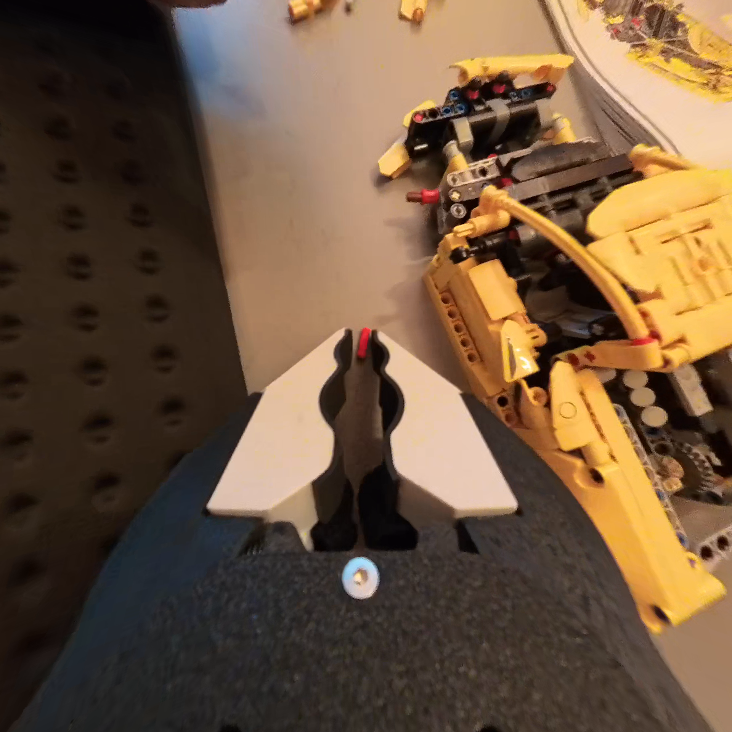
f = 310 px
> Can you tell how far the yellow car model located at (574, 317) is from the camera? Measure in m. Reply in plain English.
The yellow car model located at (574, 317) is at a depth of 0.139 meters.
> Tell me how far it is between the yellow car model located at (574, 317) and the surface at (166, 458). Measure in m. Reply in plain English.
Measured in 3D, the distance from the yellow car model located at (574, 317) to the surface at (166, 458) is 0.180 meters.
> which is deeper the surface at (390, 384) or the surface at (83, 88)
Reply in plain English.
As for the surface at (390, 384) and the surface at (83, 88), the farther away is the surface at (83, 88).
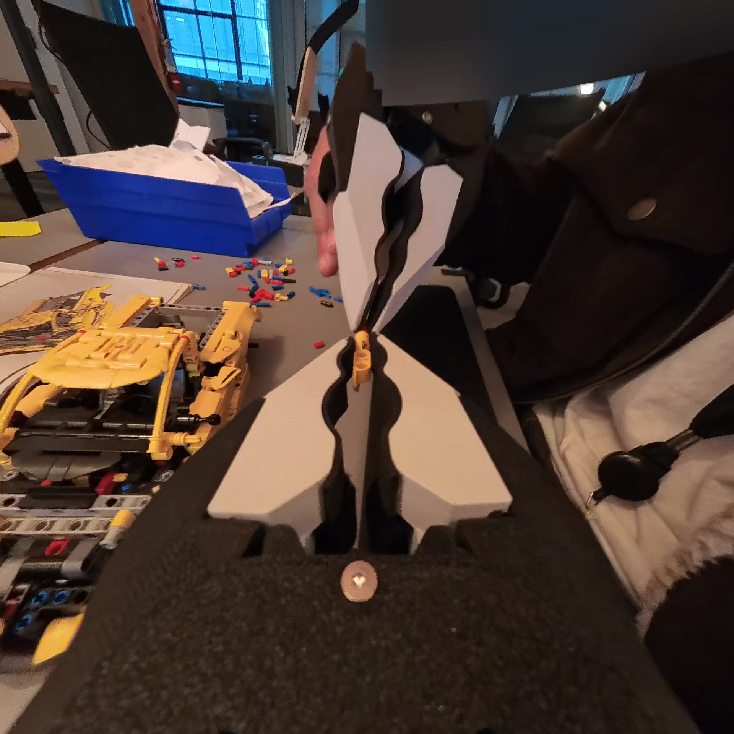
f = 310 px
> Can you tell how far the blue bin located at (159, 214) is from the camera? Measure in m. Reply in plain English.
The blue bin located at (159, 214) is at a depth of 0.454 meters.
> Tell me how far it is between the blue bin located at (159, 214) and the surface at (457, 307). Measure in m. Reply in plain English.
Measured in 3D, the distance from the blue bin located at (159, 214) to the surface at (457, 307) is 0.450 meters.
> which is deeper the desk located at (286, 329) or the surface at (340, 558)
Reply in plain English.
As for the desk located at (286, 329) and the surface at (340, 558), the farther away is the desk located at (286, 329).
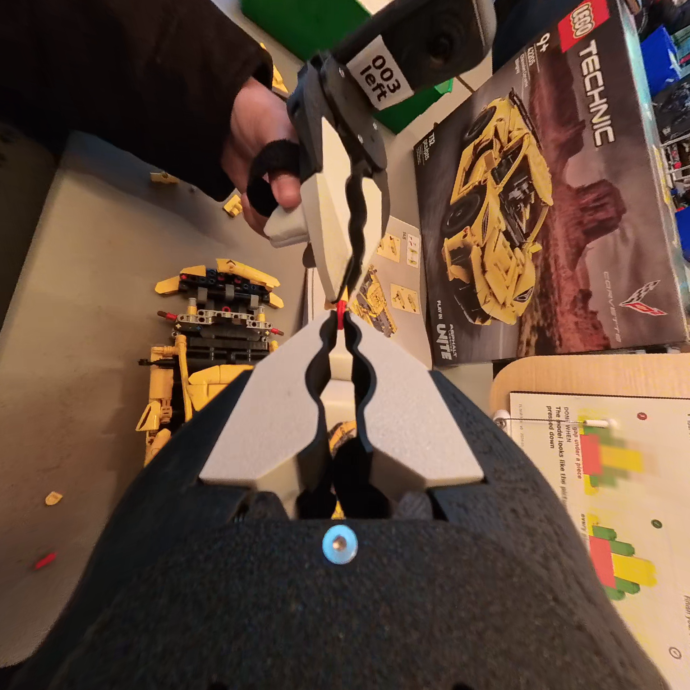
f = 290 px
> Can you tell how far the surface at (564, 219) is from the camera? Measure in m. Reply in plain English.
The surface at (564, 219) is at a depth of 0.319 meters.
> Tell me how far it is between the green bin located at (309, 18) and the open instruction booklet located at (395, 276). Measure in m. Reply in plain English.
Measured in 3D, the distance from the green bin located at (309, 18) to the open instruction booklet located at (395, 276) is 0.331 meters.
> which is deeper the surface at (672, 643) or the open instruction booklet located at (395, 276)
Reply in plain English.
As for the surface at (672, 643) and the open instruction booklet located at (395, 276), the farther away is the open instruction booklet located at (395, 276).
